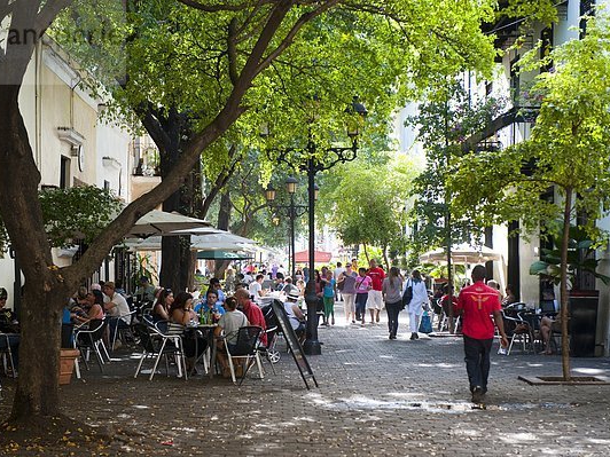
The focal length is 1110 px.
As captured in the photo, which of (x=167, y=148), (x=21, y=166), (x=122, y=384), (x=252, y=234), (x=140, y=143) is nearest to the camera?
(x=21, y=166)

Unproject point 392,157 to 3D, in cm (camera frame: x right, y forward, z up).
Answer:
(404, 5106, 328)

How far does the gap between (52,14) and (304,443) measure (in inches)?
184

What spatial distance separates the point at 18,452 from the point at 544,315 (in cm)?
1354

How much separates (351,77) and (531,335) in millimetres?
5976

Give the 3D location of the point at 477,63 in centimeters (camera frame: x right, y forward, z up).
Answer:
(247, 1585, 236)

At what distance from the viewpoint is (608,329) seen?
20.2 m

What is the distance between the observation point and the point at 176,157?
2248 centimetres

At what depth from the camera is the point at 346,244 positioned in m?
49.5

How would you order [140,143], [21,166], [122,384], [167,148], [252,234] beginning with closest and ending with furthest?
[21,166] → [122,384] → [167,148] → [140,143] → [252,234]

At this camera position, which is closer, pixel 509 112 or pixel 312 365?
pixel 312 365

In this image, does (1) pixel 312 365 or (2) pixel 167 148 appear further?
(2) pixel 167 148

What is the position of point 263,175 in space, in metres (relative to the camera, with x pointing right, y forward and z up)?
(-1.12, 29.51, 1.41)

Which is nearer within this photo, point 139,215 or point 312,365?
point 139,215

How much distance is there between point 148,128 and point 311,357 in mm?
5911

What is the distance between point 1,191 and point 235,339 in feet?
19.6

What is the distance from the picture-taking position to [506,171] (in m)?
15.4

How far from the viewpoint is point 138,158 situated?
39.1 meters

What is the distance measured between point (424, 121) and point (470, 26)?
10.7m

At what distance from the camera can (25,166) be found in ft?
33.9

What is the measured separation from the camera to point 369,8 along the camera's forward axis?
48.8 ft

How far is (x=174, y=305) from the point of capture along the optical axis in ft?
55.8

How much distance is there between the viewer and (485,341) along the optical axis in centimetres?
1381
